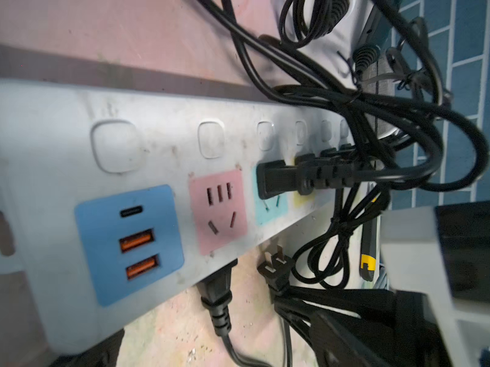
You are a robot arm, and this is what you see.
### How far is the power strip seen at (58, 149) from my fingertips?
8.7 centimetres

